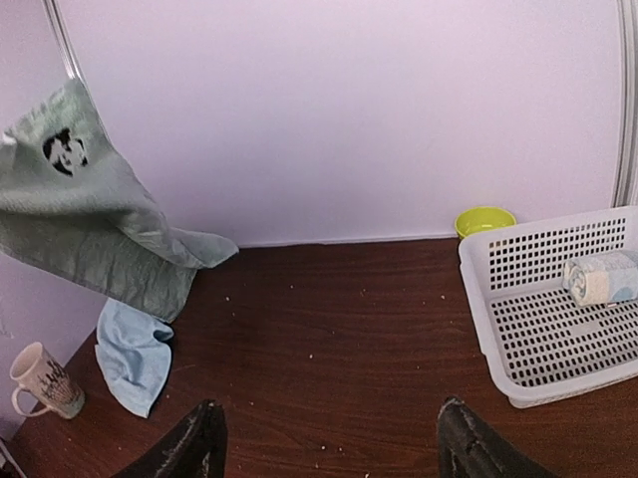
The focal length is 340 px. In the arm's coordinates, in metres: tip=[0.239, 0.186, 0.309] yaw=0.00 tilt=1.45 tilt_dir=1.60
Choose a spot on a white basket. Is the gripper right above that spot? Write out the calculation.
White basket: pixel (552, 349)
Spot straight below the gripper: below the image
Error right in the image ≈ 0.227 m
Error up in the image ≈ 0.181 m
Image right, in the arm's axes = (cos(yaw), sin(yaw)) = (cos(0.00), sin(0.00)) = (1.000, 0.000)
Image up, in the arm's axes = (-sin(yaw), cos(yaw)) = (0.000, 1.000)
Move = error right × image right + error up × image up = 0.227 × (1.000, 0.000) + 0.181 × (0.000, 1.000) = (0.227, 0.181) m
Target = tip + move = (0.239, 0.186) + (0.227, 0.181) = (0.466, 0.367) m
Length of the move = √(0.227² + 0.181²) = 0.290 m
Lined up (within 0.02 m)? 0.290 ≥ 0.02, so no
